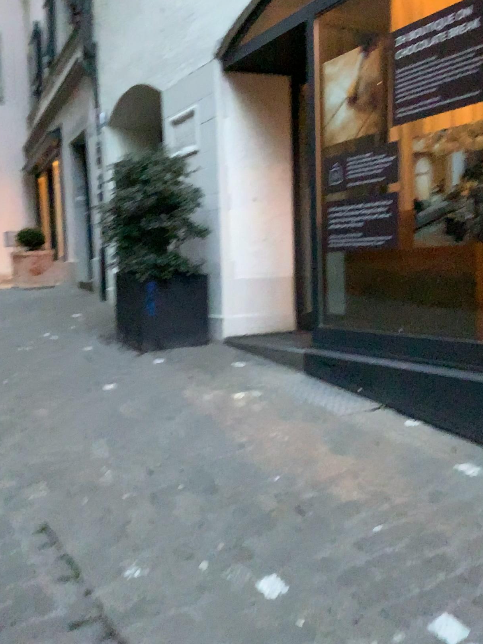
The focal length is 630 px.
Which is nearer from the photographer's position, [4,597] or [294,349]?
[4,597]

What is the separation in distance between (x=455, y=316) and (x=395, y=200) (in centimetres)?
73

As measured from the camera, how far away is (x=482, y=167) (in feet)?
10.2

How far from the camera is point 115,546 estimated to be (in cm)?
225

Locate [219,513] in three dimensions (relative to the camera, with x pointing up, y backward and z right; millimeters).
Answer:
(-735, -2459, -83)

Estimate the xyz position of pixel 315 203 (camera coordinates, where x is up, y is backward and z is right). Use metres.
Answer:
(0.81, -4.29, 0.50)

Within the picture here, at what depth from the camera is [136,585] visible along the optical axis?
2.03 meters

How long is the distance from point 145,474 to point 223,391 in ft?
3.87

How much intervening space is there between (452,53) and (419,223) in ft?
2.95

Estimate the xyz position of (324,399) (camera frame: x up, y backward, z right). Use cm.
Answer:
(-46, -373, 48)

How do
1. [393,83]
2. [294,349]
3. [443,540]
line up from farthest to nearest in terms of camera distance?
[294,349]
[393,83]
[443,540]

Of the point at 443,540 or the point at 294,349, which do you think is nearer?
the point at 443,540

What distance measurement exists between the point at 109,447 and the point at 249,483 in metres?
0.77

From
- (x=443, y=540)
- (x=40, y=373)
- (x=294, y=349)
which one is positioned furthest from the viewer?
(x=294, y=349)

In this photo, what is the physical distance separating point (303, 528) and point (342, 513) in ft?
0.62

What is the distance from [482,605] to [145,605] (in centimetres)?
101

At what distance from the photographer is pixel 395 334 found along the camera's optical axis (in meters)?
3.70

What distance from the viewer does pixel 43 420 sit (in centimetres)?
341

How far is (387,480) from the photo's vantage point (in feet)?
8.94

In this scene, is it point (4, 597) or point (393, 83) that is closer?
point (4, 597)

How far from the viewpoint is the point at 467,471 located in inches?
110

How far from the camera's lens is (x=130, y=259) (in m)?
4.96

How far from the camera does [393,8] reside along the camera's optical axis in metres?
3.49
